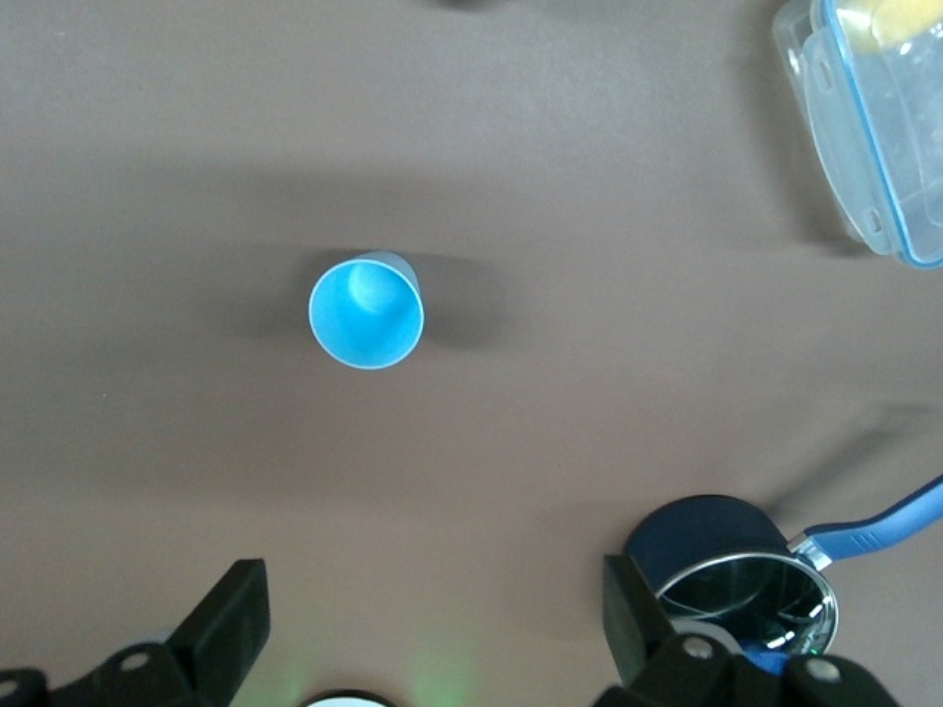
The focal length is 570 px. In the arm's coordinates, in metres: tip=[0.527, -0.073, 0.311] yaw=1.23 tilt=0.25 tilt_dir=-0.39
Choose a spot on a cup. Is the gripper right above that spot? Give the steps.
Cup: pixel (364, 305)
Where the gripper would land: (461, 289)
Error right in the picture ≈ -0.076 m
Error up in the picture ≈ -0.009 m
Picture right, in the arm's axes = (cos(yaw), sin(yaw)) = (cos(1.23), sin(1.23)) = (0.334, 0.942)
Picture up, in the arm's axes = (-sin(yaw), cos(yaw)) = (-0.942, 0.334)
Move = error right * picture right + error up * picture up = -0.076 * (0.334, 0.942) + (-0.009) * (-0.942, 0.334) = (-0.017, -0.075) m
Target = tip + move = (0.527, -0.073) + (-0.017, -0.075) = (0.510, -0.148) m
Length of the move = sqrt((-0.017)^2 + (-0.075)^2) = 0.077 m
Lined up (within 0.02 m)? 0.077 >= 0.02, so no
